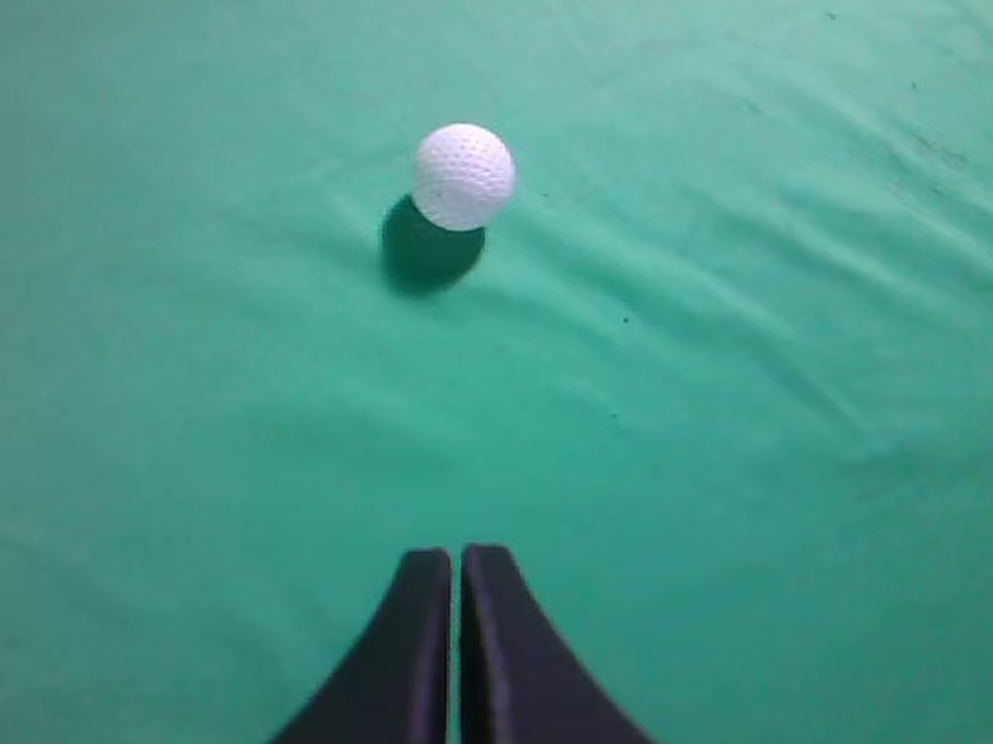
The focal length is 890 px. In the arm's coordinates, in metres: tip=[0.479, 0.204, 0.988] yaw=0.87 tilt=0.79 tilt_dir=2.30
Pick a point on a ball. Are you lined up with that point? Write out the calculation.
Ball: pixel (465, 167)
Going straight down, the gripper lands at: (376, 709)
Offset right in the picture ≈ 0.024 m
Offset up in the picture ≈ 0.186 m
Picture right, in the arm's axes = (cos(yaw), sin(yaw)) = (cos(0.87), sin(0.87)) = (0.645, 0.764)
Picture up, in the arm's axes = (-sin(yaw), cos(yaw)) = (-0.764, 0.645)
Move = offset right × picture right + offset up × picture up = 0.024 × (0.645, 0.764) + 0.186 × (-0.764, 0.645) = (-0.127, 0.138) m
Target = tip + move = (0.479, 0.204) + (-0.127, 0.138) = (0.352, 0.342) m
Distance to move = √((-0.127)² + 0.138²) = 0.188 m
Lined up (within 0.02 m)? 0.188 ≥ 0.02, so no
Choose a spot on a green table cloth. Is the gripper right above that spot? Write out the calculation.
Green table cloth: pixel (719, 380)
Going straight down, the gripper lands at: (376, 709)
Offset right in the picture ≈ 0.132 m
Offset up in the picture ≈ 0.124 m
Picture right, in the arm's axes = (cos(yaw), sin(yaw)) = (cos(0.87), sin(0.87)) = (0.645, 0.764)
Picture up, in the arm's axes = (-sin(yaw), cos(yaw)) = (-0.764, 0.645)
Move = offset right × picture right + offset up × picture up = 0.132 × (0.645, 0.764) + 0.124 × (-0.764, 0.645) = (-0.010, 0.181) m
Target = tip + move = (0.479, 0.204) + (-0.010, 0.181) = (0.469, 0.385) m
Distance to move = √((-0.010)² + 0.181²) = 0.181 m
Lined up (within 0.02 m)? 0.181 ≥ 0.02, so no
